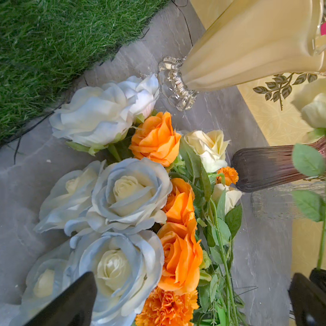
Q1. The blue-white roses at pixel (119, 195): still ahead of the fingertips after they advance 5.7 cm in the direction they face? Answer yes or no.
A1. Yes.

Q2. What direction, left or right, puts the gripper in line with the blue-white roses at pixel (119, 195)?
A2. left

